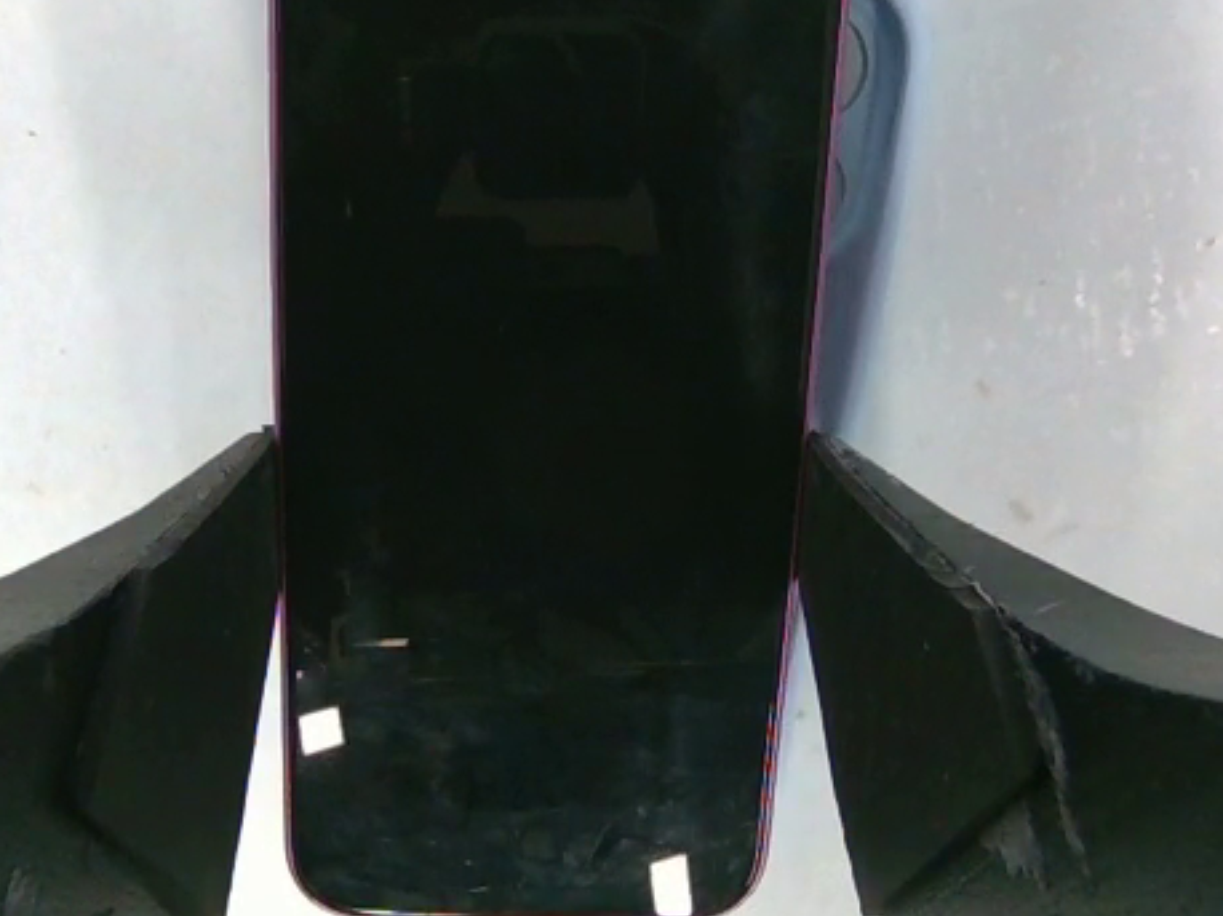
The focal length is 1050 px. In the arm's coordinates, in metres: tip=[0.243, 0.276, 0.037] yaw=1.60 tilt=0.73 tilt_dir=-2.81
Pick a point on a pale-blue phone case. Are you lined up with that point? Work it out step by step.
Pale-blue phone case: at (874, 62)
Going straight down, the gripper lands at: (545, 464)
Gap right in the picture: about 0.044 m
Gap up in the picture: about 0.056 m
Picture right, in the arm's axes = (cos(yaw), sin(yaw)) = (cos(1.60), sin(1.60)) = (-0.029, 1.000)
Picture up, in the arm's axes = (-sin(yaw), cos(yaw)) = (-1.000, -0.029)
Move = gap right * picture right + gap up * picture up = 0.044 * (-0.029, 1.000) + 0.056 * (-1.000, -0.029) = (-0.057, 0.042) m
New position = tip + move = (0.243, 0.276) + (-0.057, 0.042) = (0.186, 0.318) m
Distance to move = sqrt((-0.057)^2 + 0.042^2) = 0.071 m
Lined up (within 0.02 m)? 0.071 >= 0.02, so no
